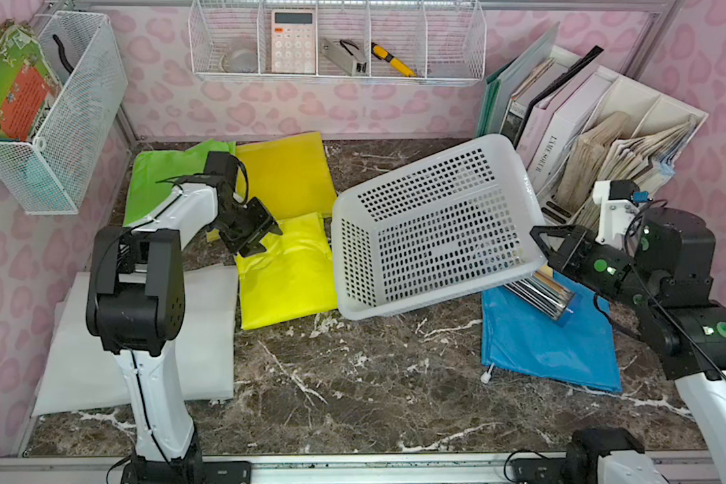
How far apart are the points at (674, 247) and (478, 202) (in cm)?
41.1
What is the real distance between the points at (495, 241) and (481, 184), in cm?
11.6
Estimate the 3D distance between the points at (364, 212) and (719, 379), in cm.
60.5
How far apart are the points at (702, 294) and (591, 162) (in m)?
0.489
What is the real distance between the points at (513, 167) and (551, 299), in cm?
27.1
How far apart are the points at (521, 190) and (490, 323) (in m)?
0.287
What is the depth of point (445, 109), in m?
1.209
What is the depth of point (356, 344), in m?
0.899
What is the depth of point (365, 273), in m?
0.903
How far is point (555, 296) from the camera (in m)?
0.880
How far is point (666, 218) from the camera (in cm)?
52.8
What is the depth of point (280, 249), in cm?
99.8
